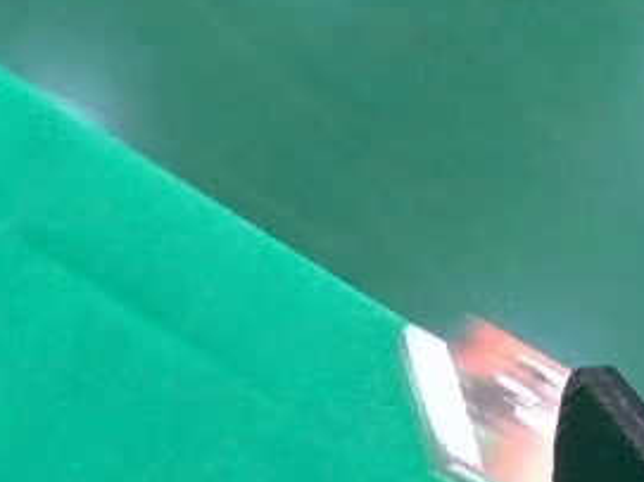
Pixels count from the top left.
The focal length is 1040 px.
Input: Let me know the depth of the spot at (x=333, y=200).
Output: 20.5 in.
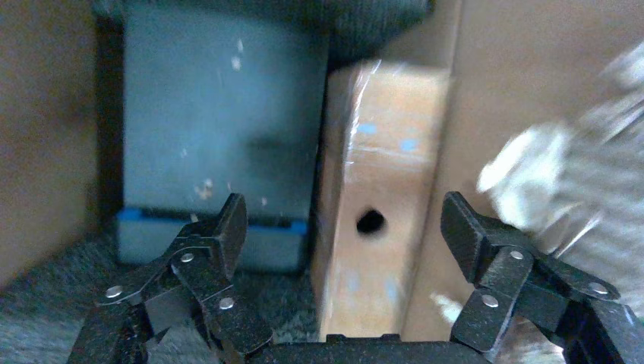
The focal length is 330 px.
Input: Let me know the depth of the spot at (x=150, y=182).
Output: 11.3 in.
